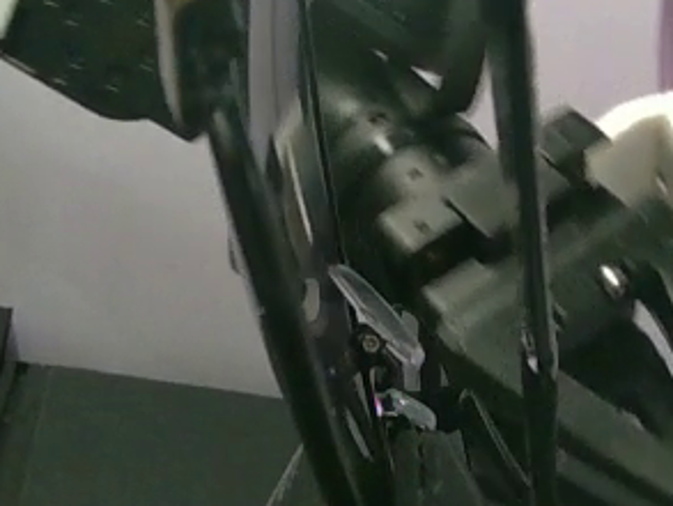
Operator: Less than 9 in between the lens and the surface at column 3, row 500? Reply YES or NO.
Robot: NO
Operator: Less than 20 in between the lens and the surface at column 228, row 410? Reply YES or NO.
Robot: NO
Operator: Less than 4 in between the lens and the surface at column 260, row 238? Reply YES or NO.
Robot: YES
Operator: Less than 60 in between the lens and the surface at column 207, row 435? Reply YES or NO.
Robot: YES
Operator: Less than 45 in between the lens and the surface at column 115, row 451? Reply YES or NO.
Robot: YES
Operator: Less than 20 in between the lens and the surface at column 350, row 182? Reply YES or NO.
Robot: YES
